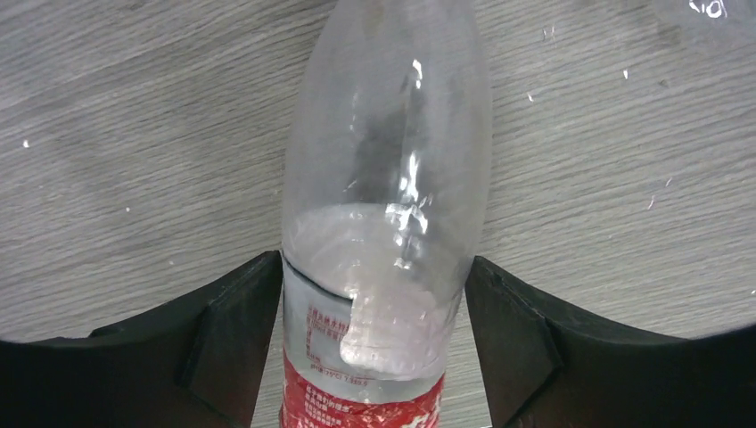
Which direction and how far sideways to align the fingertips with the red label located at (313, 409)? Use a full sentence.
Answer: To be in line with the red label located at (313, 409), the fingertips should slide 1.7 centimetres left.
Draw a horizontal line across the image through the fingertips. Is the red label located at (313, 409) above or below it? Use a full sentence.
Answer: In the image, the red label located at (313, 409) is below the fingertips.
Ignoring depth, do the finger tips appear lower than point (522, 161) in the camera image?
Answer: Yes.
